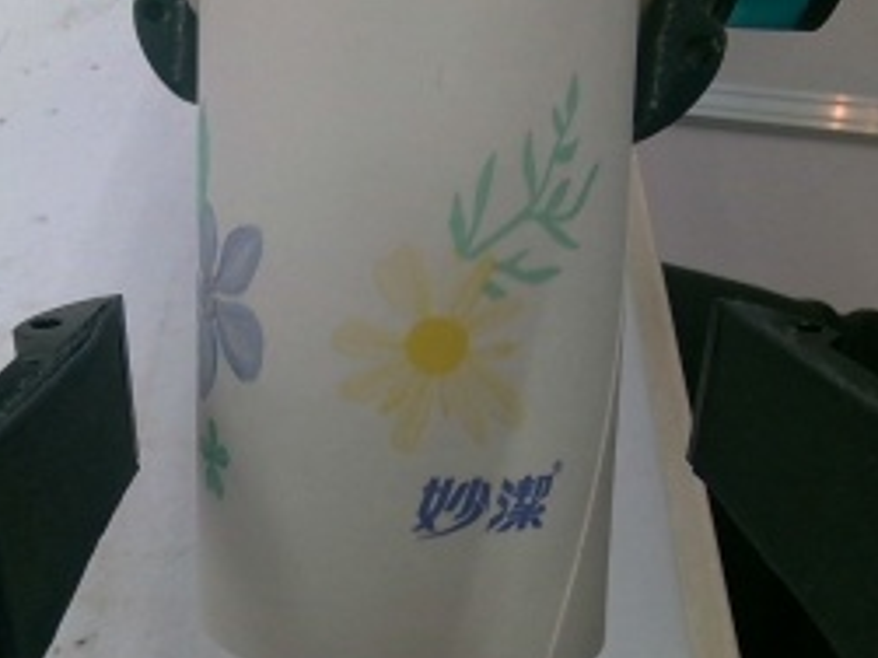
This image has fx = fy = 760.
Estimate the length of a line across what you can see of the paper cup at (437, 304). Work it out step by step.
Real span ≈ 4.9 cm
Edge pixels: (201, 304), (620, 304)
Apparent span = 620 - 201 = 419 px
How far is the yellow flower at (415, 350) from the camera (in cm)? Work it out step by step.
Real span ≈ 1.9 cm
Edge pixels: (337, 350), (515, 350)
Apparent span = 515 - 337 = 178 px
Depth = focal length · real span / apparent span = 760 · 1.9 / 178 = 8.1 cm
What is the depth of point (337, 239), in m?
0.080
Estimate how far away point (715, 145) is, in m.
1.096
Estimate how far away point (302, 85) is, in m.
0.081
